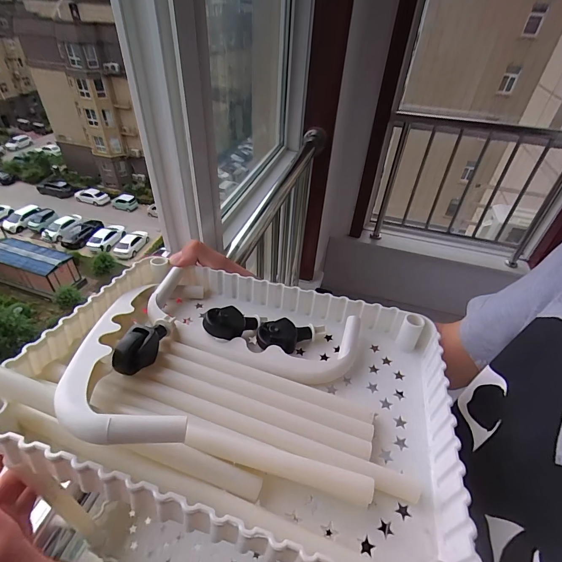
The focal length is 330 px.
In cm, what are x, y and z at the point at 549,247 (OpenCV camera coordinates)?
(157.7, -19.5, 194.1)

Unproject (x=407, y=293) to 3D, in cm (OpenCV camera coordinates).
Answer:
(80.0, 7.6, 208.6)

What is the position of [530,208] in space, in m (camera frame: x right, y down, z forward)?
(1.612, -0.470, 2.134)

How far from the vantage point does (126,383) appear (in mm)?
231

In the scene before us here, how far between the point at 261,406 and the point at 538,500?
17.3 centimetres

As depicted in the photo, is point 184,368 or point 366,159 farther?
point 366,159

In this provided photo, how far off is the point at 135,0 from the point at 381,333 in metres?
0.492

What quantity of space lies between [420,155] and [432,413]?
2030 millimetres

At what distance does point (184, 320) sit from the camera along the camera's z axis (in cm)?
30.7

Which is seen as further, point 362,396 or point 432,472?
point 362,396

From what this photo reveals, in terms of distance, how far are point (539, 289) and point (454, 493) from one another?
0.204m

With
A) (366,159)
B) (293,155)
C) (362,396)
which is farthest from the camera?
(366,159)

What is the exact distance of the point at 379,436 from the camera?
23.5 cm

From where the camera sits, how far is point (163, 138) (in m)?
0.509

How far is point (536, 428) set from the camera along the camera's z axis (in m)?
0.211

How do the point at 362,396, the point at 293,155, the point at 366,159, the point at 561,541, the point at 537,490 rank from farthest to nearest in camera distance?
the point at 366,159, the point at 293,155, the point at 362,396, the point at 537,490, the point at 561,541

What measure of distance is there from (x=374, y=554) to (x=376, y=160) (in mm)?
2018

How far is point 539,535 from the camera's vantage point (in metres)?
0.184

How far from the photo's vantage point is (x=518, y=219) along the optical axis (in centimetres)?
216.6

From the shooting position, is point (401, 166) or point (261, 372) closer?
point (261, 372)

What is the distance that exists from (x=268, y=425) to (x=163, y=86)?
46.0 centimetres

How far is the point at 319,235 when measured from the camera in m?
2.015

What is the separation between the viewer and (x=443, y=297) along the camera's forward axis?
2.071m
